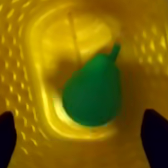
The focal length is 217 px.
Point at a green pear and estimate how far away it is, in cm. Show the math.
Position in the image: (92, 89)
Edge pixels: (90, 58), (91, 126)
Size in pixels = sqrt((91 - 90)^2 + (126 - 58)^2) = 68 px
Actual size: about 8.3 cm
Depth = focal length * actual size / size in pixels = 217 * 8.3 / 68 = 26.5 cm
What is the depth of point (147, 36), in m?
0.212
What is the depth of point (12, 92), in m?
0.228
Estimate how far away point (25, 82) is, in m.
0.255
